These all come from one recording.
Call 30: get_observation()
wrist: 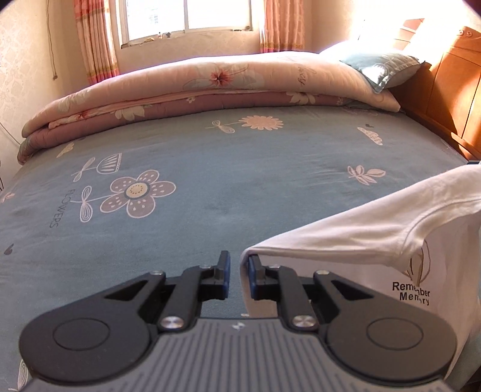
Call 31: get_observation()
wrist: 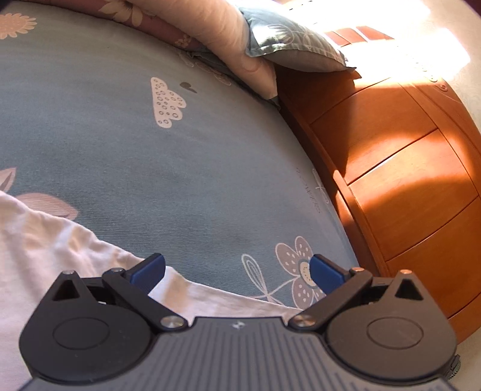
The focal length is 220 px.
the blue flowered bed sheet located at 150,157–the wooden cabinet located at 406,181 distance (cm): 64.1
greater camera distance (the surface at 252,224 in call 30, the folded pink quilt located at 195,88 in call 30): folded pink quilt located at 195,88 in call 30
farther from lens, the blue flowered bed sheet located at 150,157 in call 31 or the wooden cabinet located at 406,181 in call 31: wooden cabinet
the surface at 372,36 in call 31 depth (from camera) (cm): 64.4
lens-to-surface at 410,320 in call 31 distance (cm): 4.9
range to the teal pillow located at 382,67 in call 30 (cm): 76.5
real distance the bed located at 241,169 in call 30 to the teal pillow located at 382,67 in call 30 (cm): 93.0
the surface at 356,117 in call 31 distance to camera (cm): 62.5
